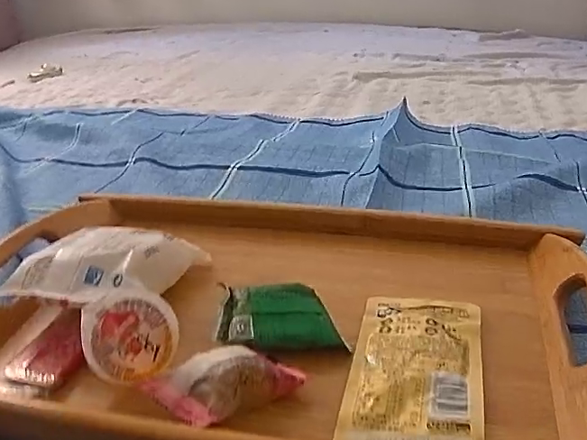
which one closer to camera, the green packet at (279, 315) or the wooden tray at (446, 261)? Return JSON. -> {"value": "green packet"}
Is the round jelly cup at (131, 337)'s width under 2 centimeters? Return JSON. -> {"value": false}
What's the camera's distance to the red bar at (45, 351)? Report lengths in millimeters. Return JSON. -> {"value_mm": 336}
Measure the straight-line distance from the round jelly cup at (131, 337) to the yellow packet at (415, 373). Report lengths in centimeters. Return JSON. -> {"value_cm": 13.7}
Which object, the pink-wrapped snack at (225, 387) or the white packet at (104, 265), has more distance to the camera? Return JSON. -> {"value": "white packet"}
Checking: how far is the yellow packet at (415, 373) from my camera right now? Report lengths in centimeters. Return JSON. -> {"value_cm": 31.9}
